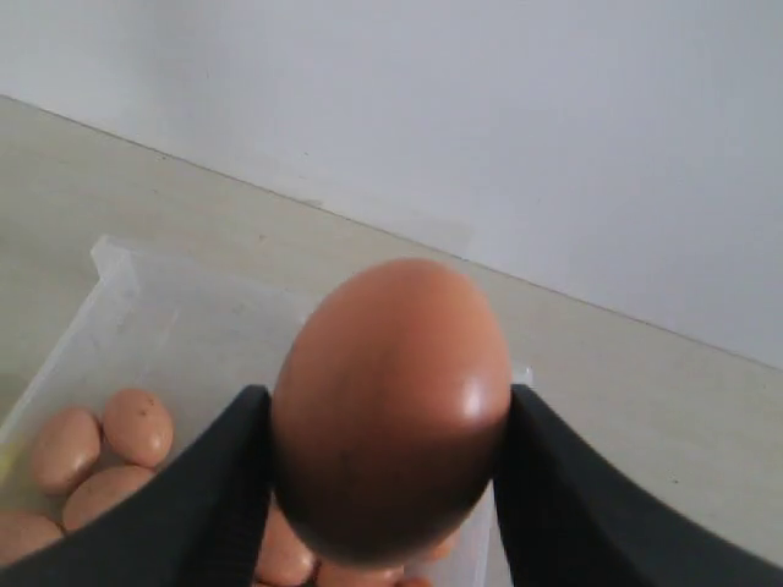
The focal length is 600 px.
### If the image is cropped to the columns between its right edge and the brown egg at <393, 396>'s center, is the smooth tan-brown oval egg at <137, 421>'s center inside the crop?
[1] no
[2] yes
1

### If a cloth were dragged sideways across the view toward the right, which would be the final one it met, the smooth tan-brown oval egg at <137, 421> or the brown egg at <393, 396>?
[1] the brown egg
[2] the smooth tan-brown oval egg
1

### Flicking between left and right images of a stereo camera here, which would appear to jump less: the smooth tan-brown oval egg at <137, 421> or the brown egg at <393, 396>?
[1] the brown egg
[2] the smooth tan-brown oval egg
2

